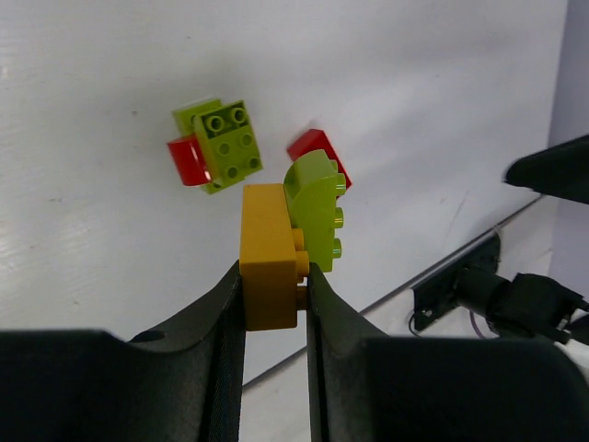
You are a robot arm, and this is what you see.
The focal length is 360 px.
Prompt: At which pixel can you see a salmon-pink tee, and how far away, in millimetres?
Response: Not in the image

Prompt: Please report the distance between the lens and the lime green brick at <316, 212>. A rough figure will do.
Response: 145 millimetres

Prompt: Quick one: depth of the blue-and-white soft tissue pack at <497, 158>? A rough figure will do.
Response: No blue-and-white soft tissue pack in this image

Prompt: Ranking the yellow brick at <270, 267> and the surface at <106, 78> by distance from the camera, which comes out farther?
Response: The surface at <106, 78>

